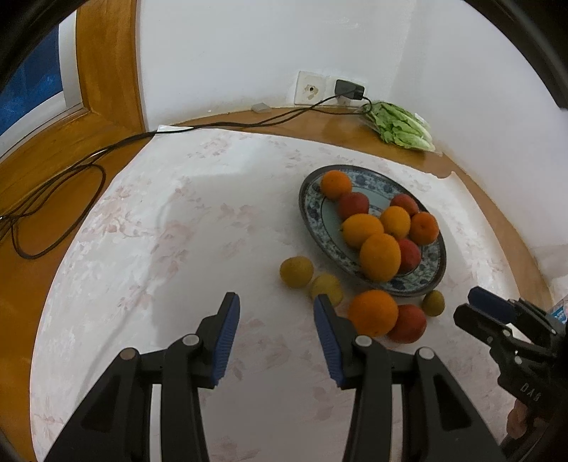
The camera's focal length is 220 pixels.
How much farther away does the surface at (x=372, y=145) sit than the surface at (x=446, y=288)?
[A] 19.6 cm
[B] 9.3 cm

A

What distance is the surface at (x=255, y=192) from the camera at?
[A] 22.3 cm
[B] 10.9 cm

A

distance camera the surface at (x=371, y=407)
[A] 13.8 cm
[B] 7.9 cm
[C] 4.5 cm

C

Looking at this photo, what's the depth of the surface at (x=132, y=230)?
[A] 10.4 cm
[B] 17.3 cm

B

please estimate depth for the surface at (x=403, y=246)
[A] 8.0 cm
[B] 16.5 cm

B

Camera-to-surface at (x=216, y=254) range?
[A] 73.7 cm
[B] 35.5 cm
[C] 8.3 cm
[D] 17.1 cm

D

